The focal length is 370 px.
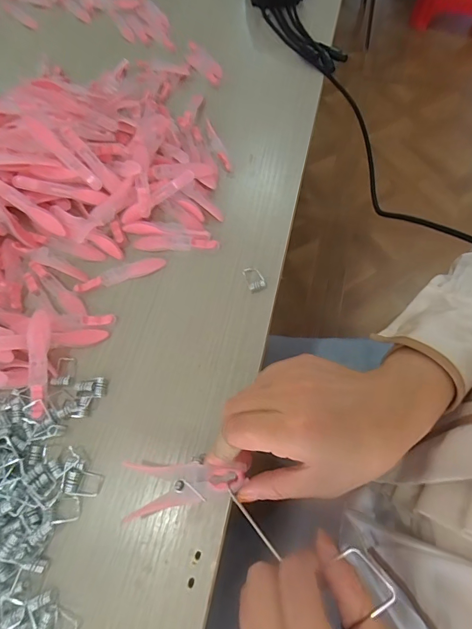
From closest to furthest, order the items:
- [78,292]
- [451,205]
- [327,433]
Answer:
1. [327,433]
2. [78,292]
3. [451,205]

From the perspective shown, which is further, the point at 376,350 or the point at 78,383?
the point at 376,350

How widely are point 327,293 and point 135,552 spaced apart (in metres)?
0.97

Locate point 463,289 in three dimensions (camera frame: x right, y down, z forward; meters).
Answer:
(0.187, -0.021, 0.293)

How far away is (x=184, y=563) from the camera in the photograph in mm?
252

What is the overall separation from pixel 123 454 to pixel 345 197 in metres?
1.16

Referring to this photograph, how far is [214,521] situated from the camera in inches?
10.04

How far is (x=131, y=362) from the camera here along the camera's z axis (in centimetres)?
30.7

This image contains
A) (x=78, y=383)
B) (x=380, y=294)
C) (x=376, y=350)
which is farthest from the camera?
(x=380, y=294)

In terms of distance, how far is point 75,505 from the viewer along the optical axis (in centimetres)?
26.9

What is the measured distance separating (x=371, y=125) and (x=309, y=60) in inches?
44.38

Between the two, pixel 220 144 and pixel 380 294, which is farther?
pixel 380 294

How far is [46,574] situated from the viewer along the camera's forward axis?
25.5 cm

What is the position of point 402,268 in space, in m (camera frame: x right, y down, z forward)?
(0.507, -0.141, 1.089)

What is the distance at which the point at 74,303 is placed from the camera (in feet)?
1.07

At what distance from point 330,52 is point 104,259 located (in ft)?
1.23

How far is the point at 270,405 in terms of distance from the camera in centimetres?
22.7

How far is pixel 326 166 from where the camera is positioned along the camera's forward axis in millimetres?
1236

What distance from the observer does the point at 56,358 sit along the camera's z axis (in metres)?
0.31

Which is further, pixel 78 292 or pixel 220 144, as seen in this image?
pixel 220 144

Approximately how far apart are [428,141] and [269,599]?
1.48 meters

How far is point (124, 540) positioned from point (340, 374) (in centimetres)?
17.8

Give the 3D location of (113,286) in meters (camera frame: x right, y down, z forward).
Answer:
(-0.106, -0.026, 0.334)
